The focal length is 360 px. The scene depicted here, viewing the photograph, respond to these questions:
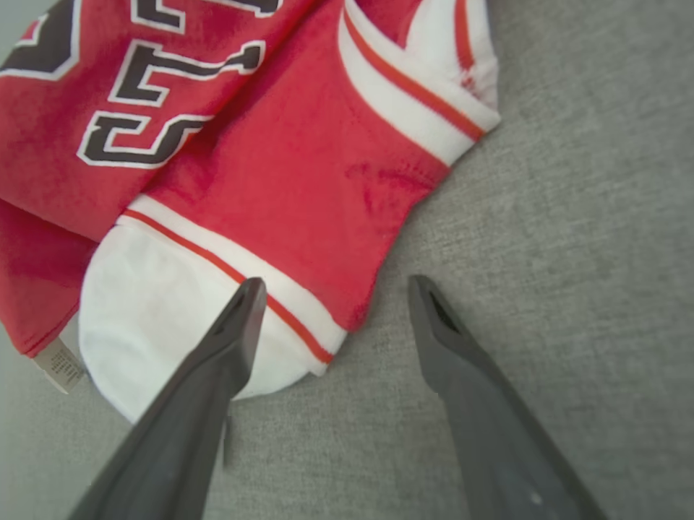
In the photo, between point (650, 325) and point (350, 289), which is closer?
point (650, 325)

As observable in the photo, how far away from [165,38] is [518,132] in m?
0.137

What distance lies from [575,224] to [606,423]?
1.85 inches

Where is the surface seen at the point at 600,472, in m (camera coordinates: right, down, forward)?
(0.056, 0.047, 0.081)

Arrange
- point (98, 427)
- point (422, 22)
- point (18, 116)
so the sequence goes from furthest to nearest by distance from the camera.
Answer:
point (98, 427) > point (18, 116) > point (422, 22)

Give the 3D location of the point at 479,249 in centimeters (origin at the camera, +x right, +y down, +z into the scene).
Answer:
(3.8, -0.3, 10.5)

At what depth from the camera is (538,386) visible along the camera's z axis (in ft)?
0.295

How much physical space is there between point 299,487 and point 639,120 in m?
0.149

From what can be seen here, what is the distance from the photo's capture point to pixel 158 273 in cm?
14.8

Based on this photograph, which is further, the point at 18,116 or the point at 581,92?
the point at 18,116

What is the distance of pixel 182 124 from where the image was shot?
148mm

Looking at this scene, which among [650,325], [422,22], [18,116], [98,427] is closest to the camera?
[650,325]

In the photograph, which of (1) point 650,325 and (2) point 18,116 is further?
(2) point 18,116

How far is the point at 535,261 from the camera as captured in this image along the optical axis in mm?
97

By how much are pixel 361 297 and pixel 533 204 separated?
0.055m

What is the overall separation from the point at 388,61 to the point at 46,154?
0.141 m

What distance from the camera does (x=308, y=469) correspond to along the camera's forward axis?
0.401ft

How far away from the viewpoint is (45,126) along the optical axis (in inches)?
5.18

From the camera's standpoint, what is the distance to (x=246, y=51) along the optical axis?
143mm

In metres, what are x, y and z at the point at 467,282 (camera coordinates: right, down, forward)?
(0.034, 0.006, 0.105)

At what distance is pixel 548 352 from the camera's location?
0.297 ft

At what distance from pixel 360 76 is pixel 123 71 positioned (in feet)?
0.327

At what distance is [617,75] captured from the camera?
0.314 ft
